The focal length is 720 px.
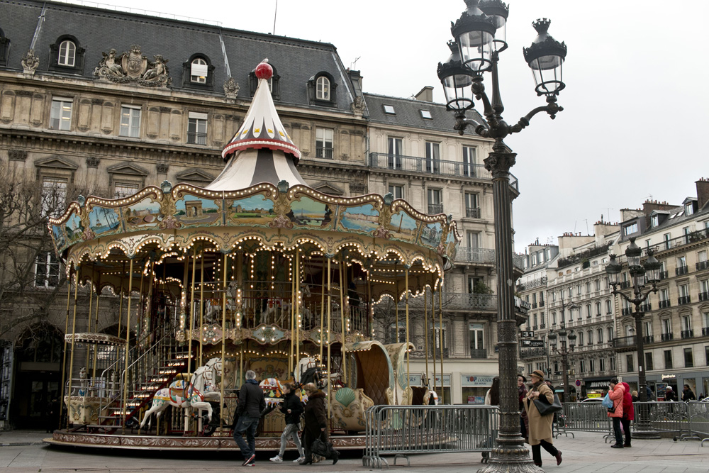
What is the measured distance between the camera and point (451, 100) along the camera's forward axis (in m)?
10.3

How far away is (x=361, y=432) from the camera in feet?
48.9

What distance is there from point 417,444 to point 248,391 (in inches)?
123

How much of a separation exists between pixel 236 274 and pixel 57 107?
1987cm

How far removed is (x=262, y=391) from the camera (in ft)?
41.1

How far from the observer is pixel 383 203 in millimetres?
14680

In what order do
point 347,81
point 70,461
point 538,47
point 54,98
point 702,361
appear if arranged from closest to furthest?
point 538,47 < point 70,461 < point 54,98 < point 347,81 < point 702,361

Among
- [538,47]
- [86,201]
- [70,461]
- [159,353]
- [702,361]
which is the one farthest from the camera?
[702,361]

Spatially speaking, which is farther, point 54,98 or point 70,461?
point 54,98

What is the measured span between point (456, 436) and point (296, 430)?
2918 millimetres

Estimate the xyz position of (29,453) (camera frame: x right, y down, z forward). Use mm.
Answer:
(-6578, 4390, 14484)

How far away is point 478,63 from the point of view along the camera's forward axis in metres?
9.70

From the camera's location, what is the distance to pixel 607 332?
64000mm

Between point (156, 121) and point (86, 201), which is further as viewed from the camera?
point (156, 121)

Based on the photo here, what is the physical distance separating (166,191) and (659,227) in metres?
51.4

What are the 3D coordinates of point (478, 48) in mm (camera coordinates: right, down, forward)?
(1677, -2533, 9648)

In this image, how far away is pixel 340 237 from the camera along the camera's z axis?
14.8 metres

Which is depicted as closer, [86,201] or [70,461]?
[70,461]

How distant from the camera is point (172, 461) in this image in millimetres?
12953

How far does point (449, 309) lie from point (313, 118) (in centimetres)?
1233

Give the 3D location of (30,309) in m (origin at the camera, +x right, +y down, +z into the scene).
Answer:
(-13.36, 3.01, 29.48)

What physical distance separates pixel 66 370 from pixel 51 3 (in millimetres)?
17926

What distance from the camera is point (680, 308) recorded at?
173ft
